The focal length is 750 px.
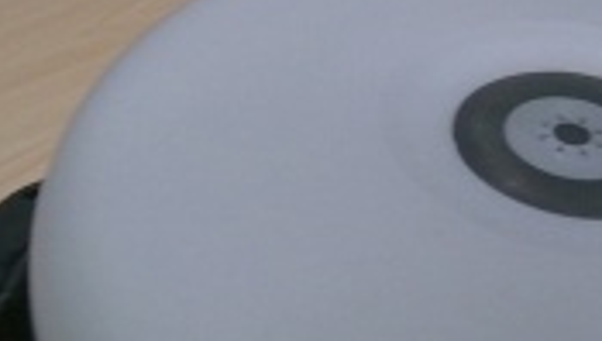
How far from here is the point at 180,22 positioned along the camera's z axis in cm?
6.9

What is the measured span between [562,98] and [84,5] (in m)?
0.302

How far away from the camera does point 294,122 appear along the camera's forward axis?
0.181ft

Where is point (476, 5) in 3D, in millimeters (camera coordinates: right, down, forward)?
(18, -17, 74)

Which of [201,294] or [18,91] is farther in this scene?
[18,91]

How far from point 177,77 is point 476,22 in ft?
0.097

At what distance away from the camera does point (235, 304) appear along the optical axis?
46 mm

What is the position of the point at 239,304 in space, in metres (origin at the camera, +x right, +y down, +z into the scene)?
(-0.004, 0.008, 0.046)

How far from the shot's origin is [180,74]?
6.1 cm

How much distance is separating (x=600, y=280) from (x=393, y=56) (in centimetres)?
2.9

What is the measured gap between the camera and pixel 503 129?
0.059 meters

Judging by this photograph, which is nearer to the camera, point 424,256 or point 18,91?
point 424,256

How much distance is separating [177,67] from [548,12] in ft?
0.121

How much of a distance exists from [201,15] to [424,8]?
21 mm

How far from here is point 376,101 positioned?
6.2 cm

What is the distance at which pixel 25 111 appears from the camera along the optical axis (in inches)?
10.82

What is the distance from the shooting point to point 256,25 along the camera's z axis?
0.071 m

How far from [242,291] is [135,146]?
1.4cm

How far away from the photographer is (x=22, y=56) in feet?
0.994

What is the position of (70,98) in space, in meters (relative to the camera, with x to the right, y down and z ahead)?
(-0.080, -0.026, 0.280)
